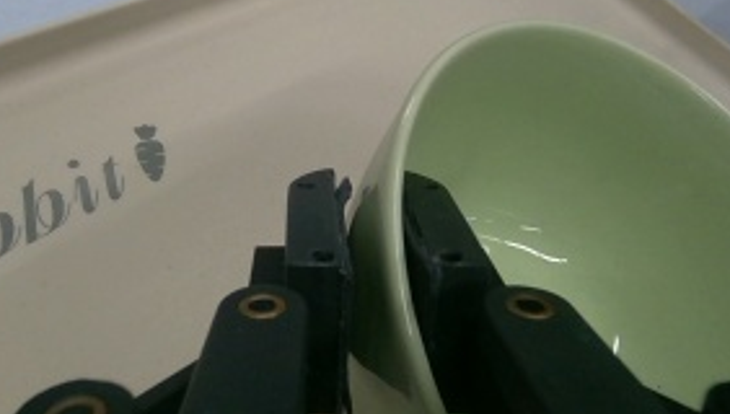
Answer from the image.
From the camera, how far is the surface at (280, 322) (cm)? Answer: 6.8 centimeters
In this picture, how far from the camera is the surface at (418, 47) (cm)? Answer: 22.4 centimeters
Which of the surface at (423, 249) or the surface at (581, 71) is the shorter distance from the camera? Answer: the surface at (423, 249)
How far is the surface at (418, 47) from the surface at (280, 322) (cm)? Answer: 17.7 centimeters
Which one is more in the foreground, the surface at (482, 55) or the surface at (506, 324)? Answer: the surface at (506, 324)
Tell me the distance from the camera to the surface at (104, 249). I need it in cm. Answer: 14.1 centimeters
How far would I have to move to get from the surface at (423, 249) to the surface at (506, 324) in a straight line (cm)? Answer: 1.7 centimeters
